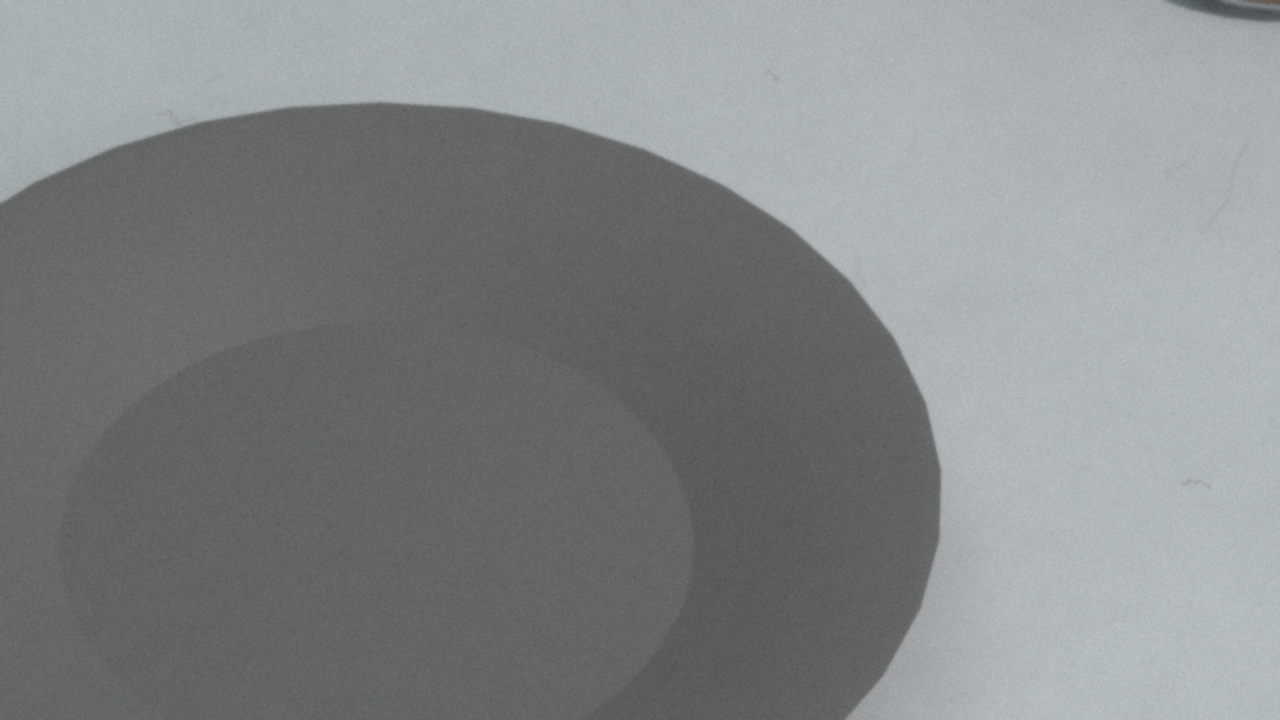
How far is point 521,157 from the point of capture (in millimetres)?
925

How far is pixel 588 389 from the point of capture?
0.903 m

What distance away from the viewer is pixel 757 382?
894 millimetres

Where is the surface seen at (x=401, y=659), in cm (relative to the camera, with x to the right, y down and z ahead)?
(-3.8, 4.8, 85.5)

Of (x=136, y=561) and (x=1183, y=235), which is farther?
(x=1183, y=235)

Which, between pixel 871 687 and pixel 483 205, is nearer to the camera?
pixel 871 687

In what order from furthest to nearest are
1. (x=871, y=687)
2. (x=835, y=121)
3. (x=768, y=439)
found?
1. (x=835, y=121)
2. (x=768, y=439)
3. (x=871, y=687)

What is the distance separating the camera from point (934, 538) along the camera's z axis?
0.857m

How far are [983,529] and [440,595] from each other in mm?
93

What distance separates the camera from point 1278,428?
906mm

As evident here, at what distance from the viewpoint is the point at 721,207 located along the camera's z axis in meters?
0.915

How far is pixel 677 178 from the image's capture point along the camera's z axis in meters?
0.919

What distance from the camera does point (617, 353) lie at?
0.905 meters

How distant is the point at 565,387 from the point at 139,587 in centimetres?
8.5

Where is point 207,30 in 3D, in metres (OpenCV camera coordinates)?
(-0.079, -0.060, 0.975)

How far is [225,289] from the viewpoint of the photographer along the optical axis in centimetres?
91.2

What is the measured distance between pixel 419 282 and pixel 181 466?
0.058 meters

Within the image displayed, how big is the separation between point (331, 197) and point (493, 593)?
9.1cm

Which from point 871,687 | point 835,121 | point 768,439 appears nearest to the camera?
point 871,687

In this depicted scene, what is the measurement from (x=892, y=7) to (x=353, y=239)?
0.125 meters

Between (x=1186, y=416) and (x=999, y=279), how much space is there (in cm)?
4.5

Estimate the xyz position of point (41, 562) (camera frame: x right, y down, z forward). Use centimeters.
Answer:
(-9.8, 3.3, 86.7)
